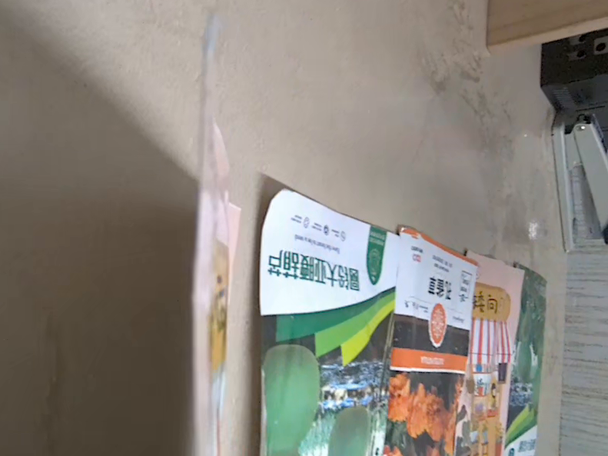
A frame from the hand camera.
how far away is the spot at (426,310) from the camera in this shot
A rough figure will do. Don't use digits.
Thirty-one centimetres

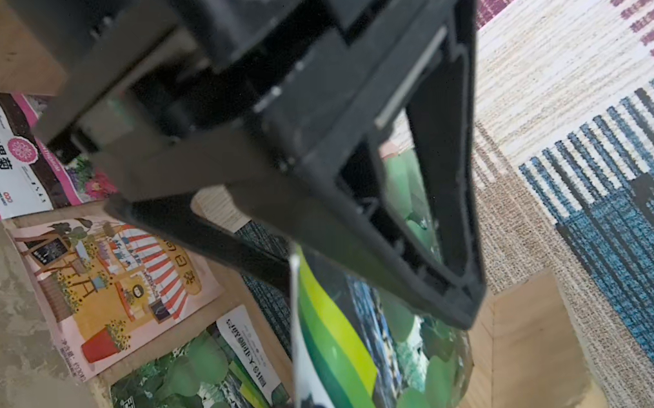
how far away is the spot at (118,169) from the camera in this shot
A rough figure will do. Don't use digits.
Eleven centimetres

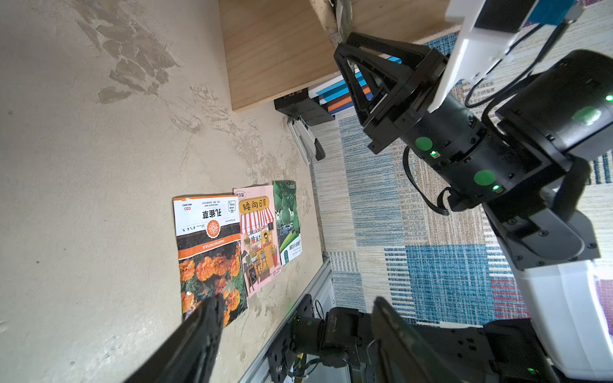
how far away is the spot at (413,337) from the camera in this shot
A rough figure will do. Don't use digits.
Seven centimetres

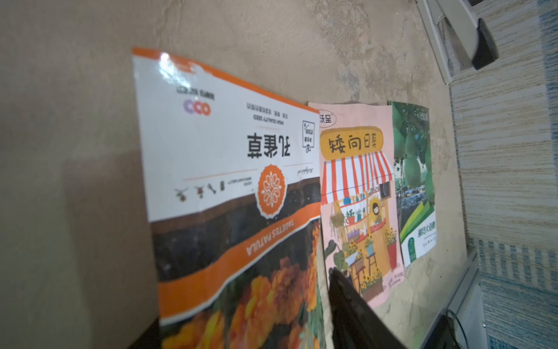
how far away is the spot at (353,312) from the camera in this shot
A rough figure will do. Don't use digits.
Seven centimetres

